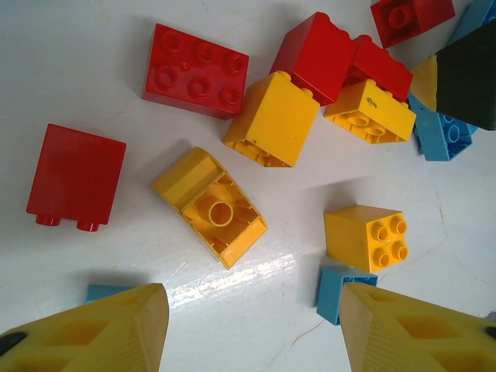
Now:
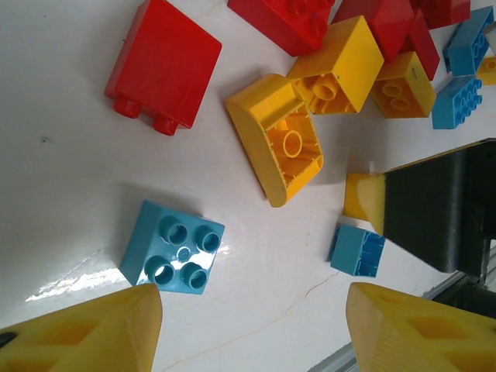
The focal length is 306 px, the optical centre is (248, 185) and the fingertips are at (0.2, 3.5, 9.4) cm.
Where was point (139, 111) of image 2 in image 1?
[58, 220]
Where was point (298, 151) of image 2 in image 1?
[230, 218]
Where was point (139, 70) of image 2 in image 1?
[45, 190]
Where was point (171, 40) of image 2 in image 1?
[72, 156]
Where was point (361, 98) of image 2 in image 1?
[294, 152]
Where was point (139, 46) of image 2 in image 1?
[42, 170]
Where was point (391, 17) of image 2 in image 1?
[320, 59]
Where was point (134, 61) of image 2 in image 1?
[40, 184]
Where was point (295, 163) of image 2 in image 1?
[237, 225]
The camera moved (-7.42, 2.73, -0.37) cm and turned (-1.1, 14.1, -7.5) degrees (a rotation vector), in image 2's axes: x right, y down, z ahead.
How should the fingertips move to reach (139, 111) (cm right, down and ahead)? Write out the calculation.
In image 1: (58, 220)
Lens distortion: small
With the camera's turn undone = (58, 220) rotated by (1.1, -14.1, 7.5) degrees = (-71, 185)
Disparity in x = -71 - 139 = -210 px
Pixels from centre = -71 - 248 = -319 px
Depth = (focal length * move right - pixels from centre * move ahead) / disparity = (306 * (-7.42) - (-319) * (-0.37)) / (-210) = (-2270.52 - 118.03) / (-210) = -2388.55 / (-210) = 11.4 cm
Right of the camera = (x - centre x) * depth / focal length = (139 - 248) * 11.4 / 306 = -4.1 cm
Down from the camera = (y - centre y) * depth / focal length = (111 - 185) * 11.4 / 306 = -2.8 cm
Offset = (right, down, depth) - fingertips = (-4.1, -2.8, 11.4) - (0.2, 3.5, 9.4) = (-4.3, -6.3, 2.0) cm
Is that point where the fingertips would close? no
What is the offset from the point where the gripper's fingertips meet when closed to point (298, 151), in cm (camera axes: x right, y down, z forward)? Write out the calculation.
In image 1: (230, 218)
Lens distortion: small
With the camera's turn undone = (230, 218) rotated by (1.1, -14.1, 7.5) degrees = (148, 206)
Disparity in x = 148 - 298 = -150 px
Pixels from centre = 148 - 248 = -100 px
Depth = (focal length * move right - pixels from centre * move ahead) / disparity = (306 * (-7.42) - (-100) * (-0.37)) / (-150) = (-2270.52 - 37) / (-150) = -2307.52 / (-150) = 15.4 cm
Right of the camera = (x - centre x) * depth / focal length = (298 - 248) * 15.4 / 306 = 2.5 cm
Down from the camera = (y - centre y) * depth / focal length = (151 - 185) * 15.4 / 306 = -1.7 cm
Offset = (right, down, depth) - fingertips = (2.5, -1.7, 15.4) - (0.2, 3.5, 9.4) = (2.3, -5.2, 6.0) cm
Is that point where the fingertips would close? no
